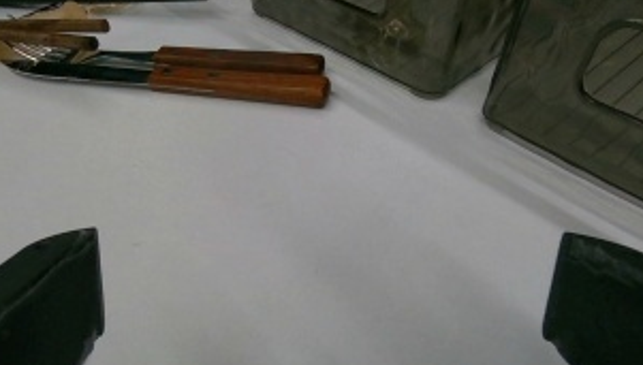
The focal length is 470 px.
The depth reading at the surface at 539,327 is 0.154 m.
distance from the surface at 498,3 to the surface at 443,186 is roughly 0.097 m
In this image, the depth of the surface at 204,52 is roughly 0.256 m.
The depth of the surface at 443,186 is 0.198 m.
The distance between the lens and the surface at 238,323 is 0.154 m.
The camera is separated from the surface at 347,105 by 0.238 m.
